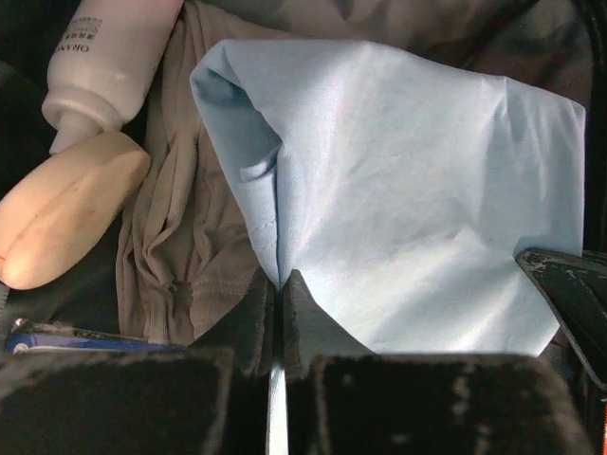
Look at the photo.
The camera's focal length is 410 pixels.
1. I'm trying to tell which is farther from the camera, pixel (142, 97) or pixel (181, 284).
Pixel (181, 284).
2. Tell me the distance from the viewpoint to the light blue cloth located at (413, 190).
About 21.9 centimetres from the camera.
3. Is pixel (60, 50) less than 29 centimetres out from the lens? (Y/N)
Y
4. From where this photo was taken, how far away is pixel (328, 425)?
Pixel (328, 425) sits about 3.1 centimetres away.
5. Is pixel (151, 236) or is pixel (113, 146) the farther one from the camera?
Pixel (151, 236) is deeper.
